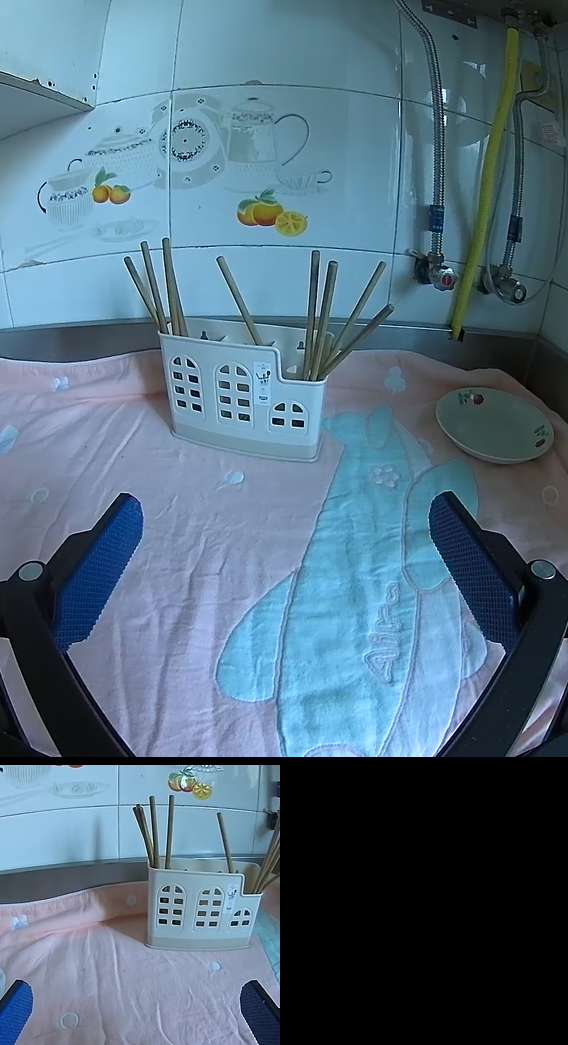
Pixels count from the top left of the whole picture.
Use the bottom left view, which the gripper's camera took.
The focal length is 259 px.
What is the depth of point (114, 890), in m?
0.498
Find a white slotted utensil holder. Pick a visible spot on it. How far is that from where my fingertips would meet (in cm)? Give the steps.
Where the fingertips would meet: pixel (135, 977), depth ≈ 13.1 cm
White slotted utensil holder: pixel (203, 912), depth ≈ 40.1 cm
Ahead = object depth - fingertip depth = 40.1 - 13.1 = 27.0 cm
Right of the fingertips ≈ 10.6 cm
Down from the fingertips ≈ -3.2 cm
Straight-line distance = sqrt(ahead^2 + right^2 + down^2) = sqrt(27.0^2 + 10.6^2 + (-3.2)^2) = 29.2 cm
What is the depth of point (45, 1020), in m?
0.291
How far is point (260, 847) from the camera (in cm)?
58.3
